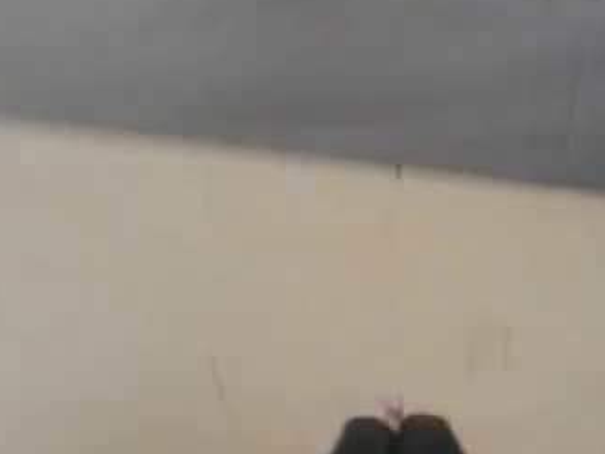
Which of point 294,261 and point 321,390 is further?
point 294,261

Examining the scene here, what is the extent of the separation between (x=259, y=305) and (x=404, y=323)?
2.67 inches

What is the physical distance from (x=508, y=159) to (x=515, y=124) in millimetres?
34

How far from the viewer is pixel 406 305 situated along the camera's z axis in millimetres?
422

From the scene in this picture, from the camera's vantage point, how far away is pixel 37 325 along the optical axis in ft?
1.373

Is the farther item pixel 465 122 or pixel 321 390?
pixel 465 122

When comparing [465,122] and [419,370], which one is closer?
[419,370]

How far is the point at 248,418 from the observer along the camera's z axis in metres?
0.386

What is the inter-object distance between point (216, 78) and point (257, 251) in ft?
0.806

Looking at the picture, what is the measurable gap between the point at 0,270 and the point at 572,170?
0.398 metres

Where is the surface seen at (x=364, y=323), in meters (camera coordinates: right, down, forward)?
(0.028, 0.045, 0.416)

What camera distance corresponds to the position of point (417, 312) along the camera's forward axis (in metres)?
0.419

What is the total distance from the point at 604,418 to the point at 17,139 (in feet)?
1.071

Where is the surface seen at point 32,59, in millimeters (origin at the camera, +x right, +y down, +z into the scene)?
(-190, -118, 678)

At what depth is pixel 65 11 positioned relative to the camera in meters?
0.641

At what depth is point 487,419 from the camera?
0.383 meters

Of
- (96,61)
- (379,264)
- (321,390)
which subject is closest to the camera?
(321,390)

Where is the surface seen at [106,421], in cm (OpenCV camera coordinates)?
(-8.0, 8.1, 38.7)

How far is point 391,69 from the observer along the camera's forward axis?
2.022 feet

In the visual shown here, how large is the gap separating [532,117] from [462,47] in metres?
0.074

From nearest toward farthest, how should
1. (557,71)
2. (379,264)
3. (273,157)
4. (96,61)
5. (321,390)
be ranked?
1. (321,390)
2. (379,264)
3. (273,157)
4. (557,71)
5. (96,61)

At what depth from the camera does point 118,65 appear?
0.665m

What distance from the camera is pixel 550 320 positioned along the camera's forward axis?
16.35 inches
